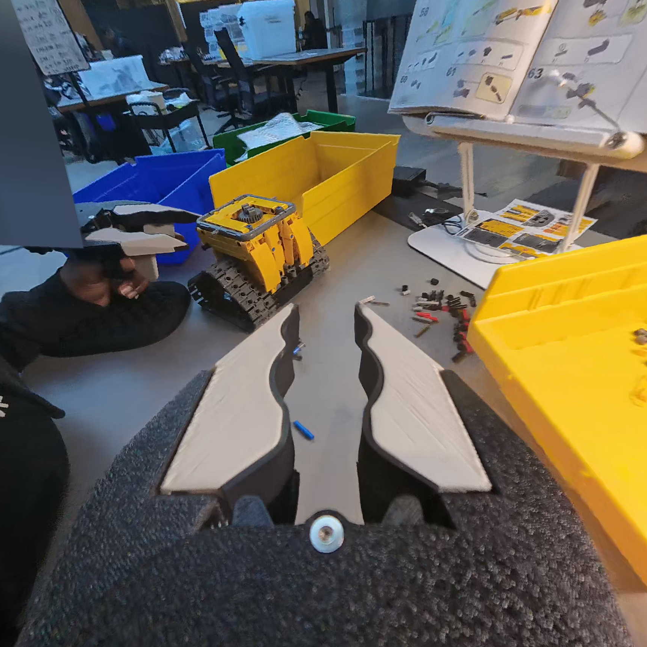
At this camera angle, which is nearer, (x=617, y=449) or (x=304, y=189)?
(x=617, y=449)

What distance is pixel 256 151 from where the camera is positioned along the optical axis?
63.0 centimetres

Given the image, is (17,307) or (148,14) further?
(148,14)

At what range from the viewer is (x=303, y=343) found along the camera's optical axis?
331 mm

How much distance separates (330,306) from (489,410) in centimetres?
32.6

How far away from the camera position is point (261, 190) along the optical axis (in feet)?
2.008

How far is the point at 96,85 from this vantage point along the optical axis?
229.2cm

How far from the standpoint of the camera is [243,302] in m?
0.353

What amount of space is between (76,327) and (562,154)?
57.5cm

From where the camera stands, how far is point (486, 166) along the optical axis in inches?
97.76

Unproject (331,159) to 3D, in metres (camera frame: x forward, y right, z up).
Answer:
(0.672, 0.017, 0.351)

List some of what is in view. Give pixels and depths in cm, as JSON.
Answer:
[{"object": "model", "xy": [258, 245], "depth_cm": 33.5}, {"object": "small blue pin", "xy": [302, 429], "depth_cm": 27.0}]

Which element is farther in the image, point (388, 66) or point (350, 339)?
point (388, 66)

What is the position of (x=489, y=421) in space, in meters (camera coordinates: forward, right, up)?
(0.075, 0.042, -0.025)

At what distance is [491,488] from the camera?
6.0 centimetres

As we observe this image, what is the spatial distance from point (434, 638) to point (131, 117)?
259.6 cm

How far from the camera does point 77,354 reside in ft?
1.283

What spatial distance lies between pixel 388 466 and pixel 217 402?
0.047m
